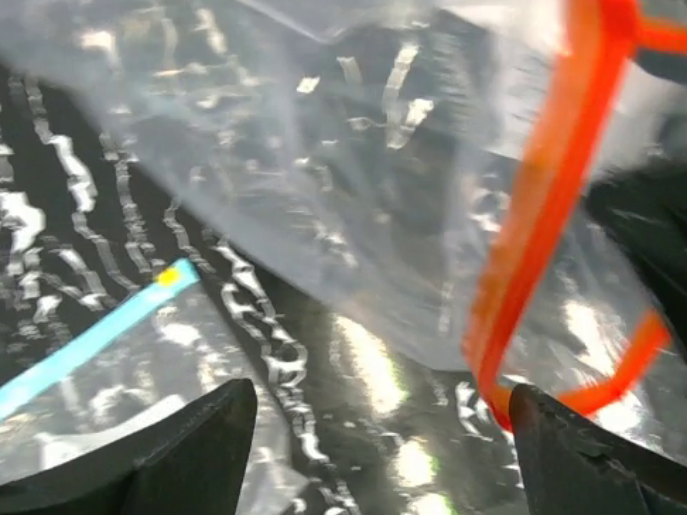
How far must the fingertips go to be at the bag near (395,142) in centimeters? Round it. -> 22 cm.
How far must the fingertips go to be at the teal-blue strip in centimeters? Round it. -> 35 cm.
